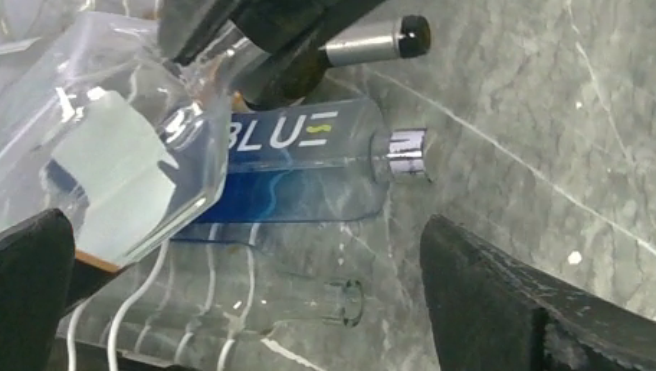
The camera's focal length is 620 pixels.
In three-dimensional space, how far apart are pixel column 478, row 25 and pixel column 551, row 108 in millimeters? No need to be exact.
92 mm
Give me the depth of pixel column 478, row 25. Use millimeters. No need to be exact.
455 mm
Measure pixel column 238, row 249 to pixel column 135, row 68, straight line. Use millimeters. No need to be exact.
293 mm
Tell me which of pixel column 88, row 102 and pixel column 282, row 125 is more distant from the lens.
pixel column 282, row 125
